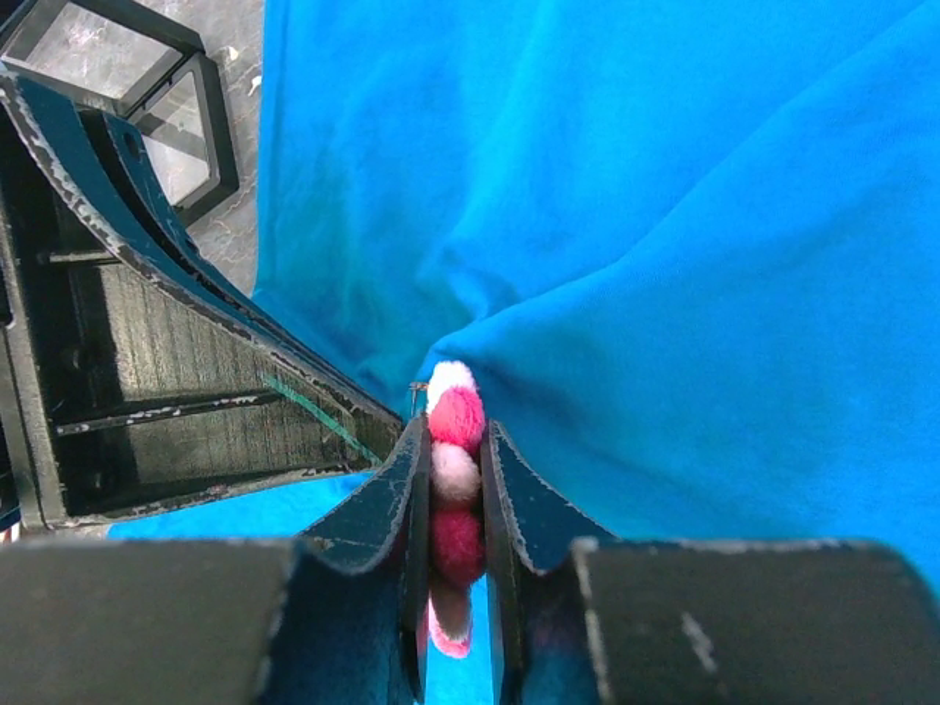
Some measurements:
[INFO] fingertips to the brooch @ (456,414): 1.7 centimetres
